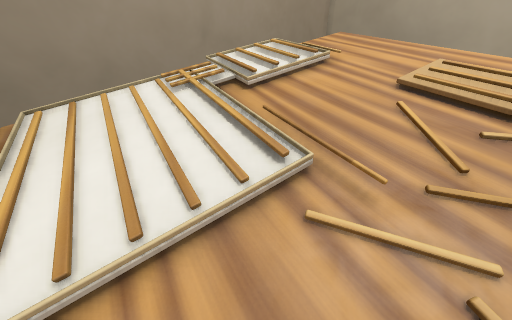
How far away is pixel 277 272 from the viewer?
153mm

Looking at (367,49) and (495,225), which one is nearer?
(495,225)

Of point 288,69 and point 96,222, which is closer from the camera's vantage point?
point 96,222

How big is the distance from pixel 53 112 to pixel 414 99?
0.590 m

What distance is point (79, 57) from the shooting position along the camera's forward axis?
137.1cm

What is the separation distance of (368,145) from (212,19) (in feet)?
6.161

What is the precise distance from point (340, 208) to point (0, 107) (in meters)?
2.025

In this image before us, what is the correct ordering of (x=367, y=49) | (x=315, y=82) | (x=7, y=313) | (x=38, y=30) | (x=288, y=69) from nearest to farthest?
(x=7, y=313) < (x=315, y=82) < (x=288, y=69) < (x=367, y=49) < (x=38, y=30)

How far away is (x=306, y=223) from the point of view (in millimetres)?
180

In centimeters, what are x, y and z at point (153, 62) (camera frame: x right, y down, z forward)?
(-79.1, -75.3, 161.4)

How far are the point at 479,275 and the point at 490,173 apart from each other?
0.391 ft

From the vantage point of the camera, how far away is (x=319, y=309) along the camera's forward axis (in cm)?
13.4

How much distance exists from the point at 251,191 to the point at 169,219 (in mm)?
74

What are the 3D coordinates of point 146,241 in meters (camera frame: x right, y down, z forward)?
(-0.086, 0.064, 0.164)

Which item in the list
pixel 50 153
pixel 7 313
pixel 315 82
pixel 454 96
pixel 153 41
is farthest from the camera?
pixel 153 41

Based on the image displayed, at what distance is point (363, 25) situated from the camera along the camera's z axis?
2.027 m

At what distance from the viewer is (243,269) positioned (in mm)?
156

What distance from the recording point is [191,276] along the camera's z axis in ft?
0.509

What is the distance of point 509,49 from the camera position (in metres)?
1.349

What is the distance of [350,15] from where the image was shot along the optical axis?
2089 mm

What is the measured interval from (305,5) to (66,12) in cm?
192.8

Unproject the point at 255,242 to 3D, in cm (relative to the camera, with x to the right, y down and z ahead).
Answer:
(0.0, 6.7, 17.1)

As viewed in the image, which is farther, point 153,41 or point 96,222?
point 153,41
